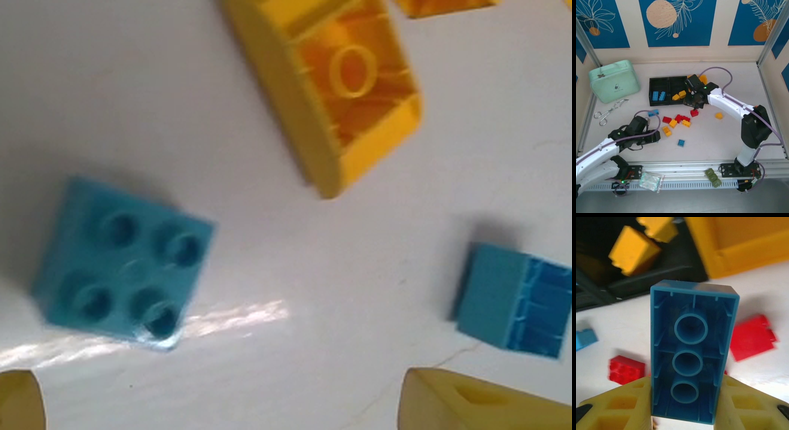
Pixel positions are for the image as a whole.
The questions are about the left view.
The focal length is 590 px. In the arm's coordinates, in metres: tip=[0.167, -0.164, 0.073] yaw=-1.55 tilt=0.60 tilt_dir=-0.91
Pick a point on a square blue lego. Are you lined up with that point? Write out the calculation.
Square blue lego: at (124, 260)
Spot straight below the gripper: (132, 324)
Gap right in the image ≈ -0.002 m
Gap up in the image ≈ 0.014 m
Image right, in the arm's axes = (cos(yaw), sin(yaw)) = (cos(-1.55), sin(-1.55)) = (0.021, -1.000)
Image up, in the arm's axes = (-sin(yaw), cos(yaw)) = (1.000, 0.021)
Move = gap right × image right + gap up × image up = -0.002 × (0.021, -1.000) + 0.014 × (1.000, 0.021) = (0.014, 0.002) m
Target = tip + move = (0.167, -0.164) + (0.014, 0.002) = (0.181, -0.162) m
Distance to move = √(0.014² + 0.002²) = 0.014 m
Lined up (within 0.02 m)? 0.014 < 0.02, so yes
